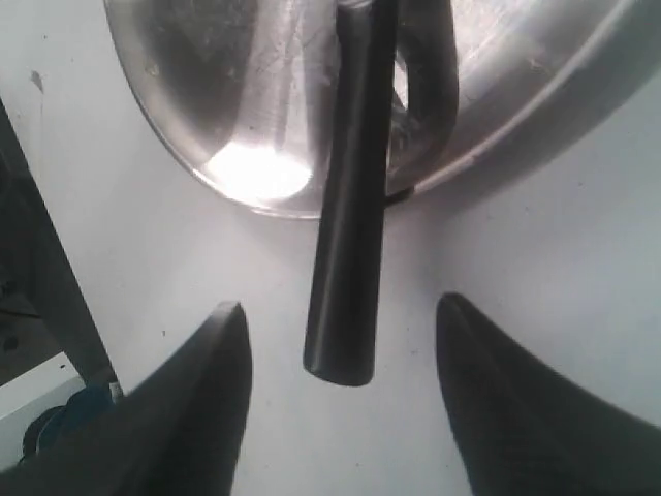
1. Next: depth of point (177, 291) minus depth of point (492, 132). (in cm)
12.2
2. What distance separates point (629, 196) from the camera? (in cm)
12.9
3. Straight-line distance, point (492, 132) to point (177, 291)? (in cm)
18.7
